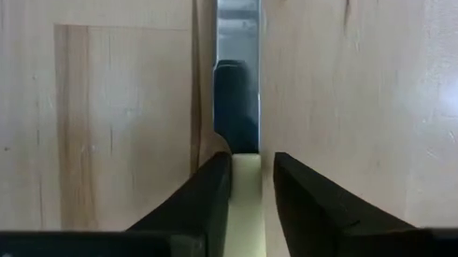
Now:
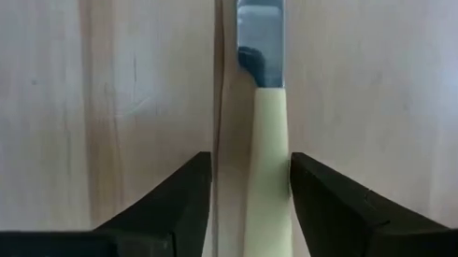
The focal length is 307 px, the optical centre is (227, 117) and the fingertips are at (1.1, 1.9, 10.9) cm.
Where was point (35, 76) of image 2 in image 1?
[7, 143]
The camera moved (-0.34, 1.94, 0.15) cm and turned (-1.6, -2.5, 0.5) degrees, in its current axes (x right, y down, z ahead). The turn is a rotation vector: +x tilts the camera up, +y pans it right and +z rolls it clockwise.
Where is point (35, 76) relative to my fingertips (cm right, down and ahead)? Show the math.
In image 1: (7, 143)
Lens distortion: small
Without the rotation = (7, 143) rotated by (1.6, 2.5, -0.5) degrees = (27, 136)
Disparity in y = 136 - 76 = 60 px
Pixels from centre = 136 - 117 = 19 px
Depth = (focal length * move down - pixels from centre * move ahead) / disparity = (307 * 1.94 - 19 * 0.15) / 60 = (595.58 - 2.85) / 60 = 592.73 / 60 = 9.9 cm
Right of the camera = (x - centre x) * depth / focal length = (35 - 227) * 9.9 / 307 = -6.2 cm
Down from the camera = (y - centre y) * depth / focal length = (76 - 117) * 9.9 / 307 = -1.3 cm
Offset = (right, down, depth) - fingertips = (-6.2, -1.3, 9.9) - (1.1, 1.9, 10.9) = (-7.3, -3.2, -1.0) cm
Between the fingers? no
